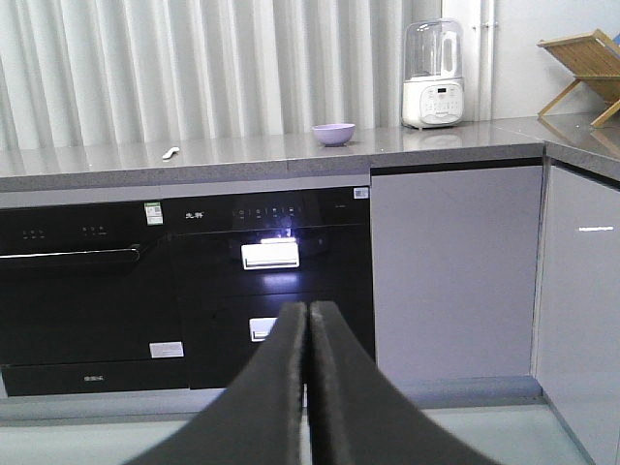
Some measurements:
<question>To get the wooden rack seen at (591, 55) out of the picture by the shortest sideways route, do I slide it right or left?</question>
<answer>right</answer>
<question>From the camera's own point of view, is the white blender toward its left or right?</question>
<answer>right</answer>
<question>If this photo were printed mirror-reversed across a two-page spread, which page would the white blender be on, right or left?</question>
<answer>left</answer>
<question>If you push the wooden rack seen at (591, 55) toward the centre of the photo, on which side of it are you, left or right?</question>
<answer>right</answer>
